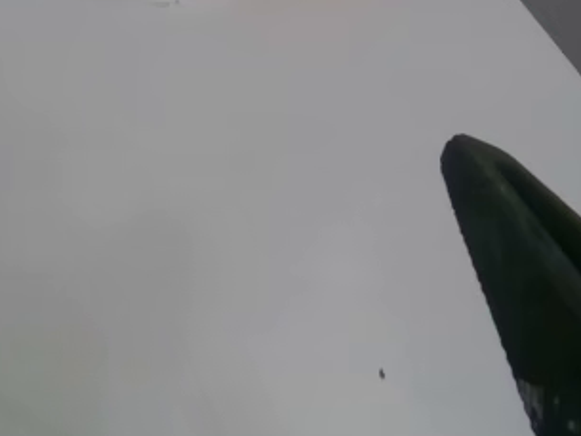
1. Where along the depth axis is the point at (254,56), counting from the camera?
Along the camera's viewing axis, the point at (254,56) is 0.407 m out.
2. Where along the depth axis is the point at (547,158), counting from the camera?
Along the camera's viewing axis, the point at (547,158) is 0.381 m out.
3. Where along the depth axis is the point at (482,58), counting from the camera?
Along the camera's viewing axis, the point at (482,58) is 0.450 m out.
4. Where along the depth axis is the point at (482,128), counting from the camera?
Along the camera's viewing axis, the point at (482,128) is 0.391 m out.
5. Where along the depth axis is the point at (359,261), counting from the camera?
Along the camera's viewing axis, the point at (359,261) is 0.299 m out.
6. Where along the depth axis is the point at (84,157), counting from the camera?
Along the camera's viewing axis, the point at (84,157) is 0.312 m out.
